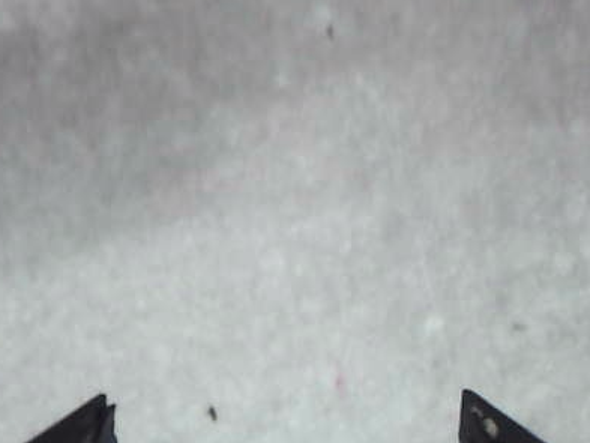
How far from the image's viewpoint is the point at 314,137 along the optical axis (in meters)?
0.22

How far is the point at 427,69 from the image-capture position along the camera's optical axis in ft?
0.75

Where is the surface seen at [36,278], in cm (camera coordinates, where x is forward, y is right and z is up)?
(20.1, -7.7, -1.7)

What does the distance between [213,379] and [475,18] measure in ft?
0.48

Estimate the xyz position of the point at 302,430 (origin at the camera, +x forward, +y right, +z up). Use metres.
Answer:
(0.230, 0.003, -0.071)

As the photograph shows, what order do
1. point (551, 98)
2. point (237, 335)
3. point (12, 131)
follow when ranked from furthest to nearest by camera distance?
point (551, 98) → point (237, 335) → point (12, 131)

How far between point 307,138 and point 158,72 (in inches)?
1.97

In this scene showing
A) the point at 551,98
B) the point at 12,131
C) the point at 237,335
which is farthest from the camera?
the point at 551,98

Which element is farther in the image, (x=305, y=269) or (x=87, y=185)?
(x=305, y=269)

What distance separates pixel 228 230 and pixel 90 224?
42 millimetres

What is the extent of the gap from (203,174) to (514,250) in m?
0.12

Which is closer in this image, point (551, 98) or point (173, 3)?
point (173, 3)

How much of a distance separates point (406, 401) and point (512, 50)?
12.7 centimetres

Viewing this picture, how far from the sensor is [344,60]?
220mm

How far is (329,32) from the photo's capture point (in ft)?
0.71

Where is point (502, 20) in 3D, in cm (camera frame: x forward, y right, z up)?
(23.3, 6.9, 6.7)

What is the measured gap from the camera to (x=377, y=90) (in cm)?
22.4

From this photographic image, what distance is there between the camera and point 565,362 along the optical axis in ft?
0.84

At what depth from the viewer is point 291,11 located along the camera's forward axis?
21.3cm

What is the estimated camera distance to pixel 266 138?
21.6cm

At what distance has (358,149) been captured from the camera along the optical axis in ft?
0.74

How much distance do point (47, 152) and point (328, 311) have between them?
0.10 meters

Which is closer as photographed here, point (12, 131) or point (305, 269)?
point (12, 131)
